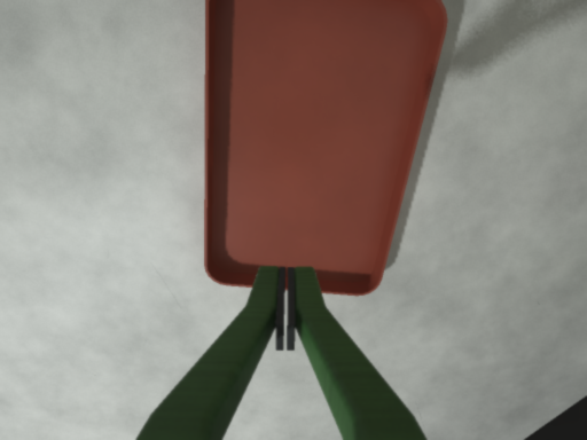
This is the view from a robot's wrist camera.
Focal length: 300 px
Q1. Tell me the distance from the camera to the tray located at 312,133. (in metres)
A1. 0.222 m

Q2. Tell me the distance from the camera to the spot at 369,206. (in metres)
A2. 0.245 m

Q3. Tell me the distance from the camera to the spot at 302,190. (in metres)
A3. 0.238 m

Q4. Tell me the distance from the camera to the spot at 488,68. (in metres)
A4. 0.212 m

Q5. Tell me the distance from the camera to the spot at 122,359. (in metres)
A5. 0.301 m

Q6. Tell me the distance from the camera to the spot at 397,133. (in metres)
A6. 0.224 m

